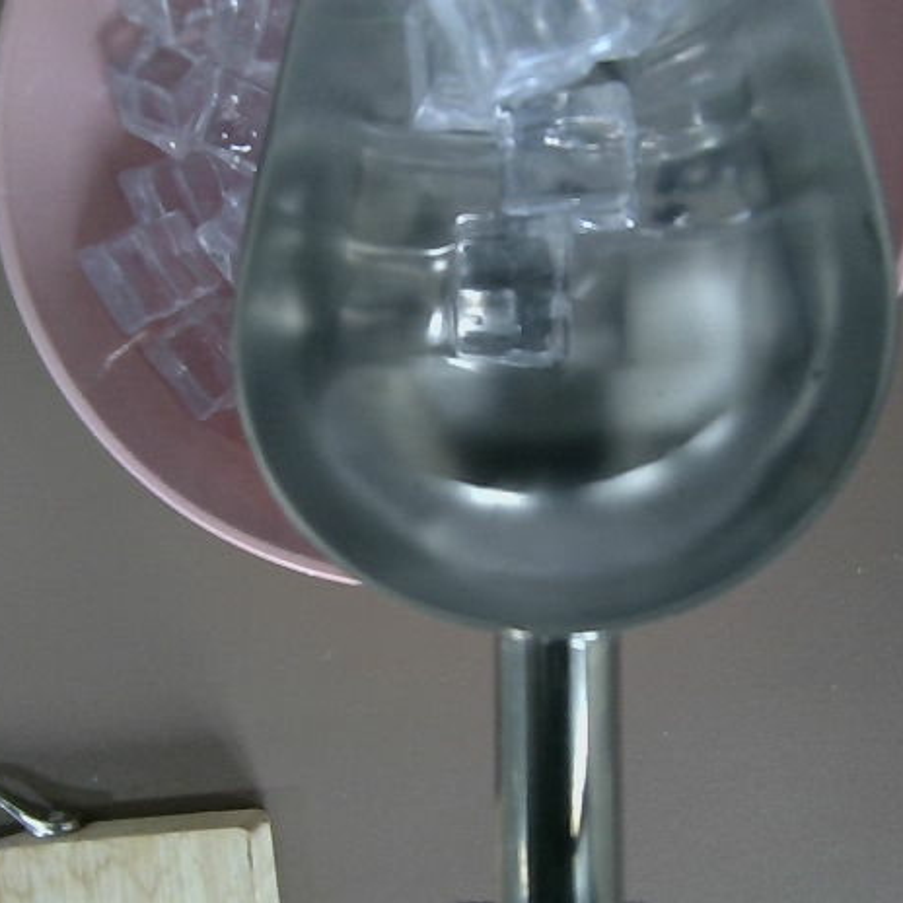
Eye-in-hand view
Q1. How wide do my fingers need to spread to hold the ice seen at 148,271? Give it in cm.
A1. 2.7 centimeters.

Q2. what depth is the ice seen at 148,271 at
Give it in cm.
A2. 21.9 centimeters.

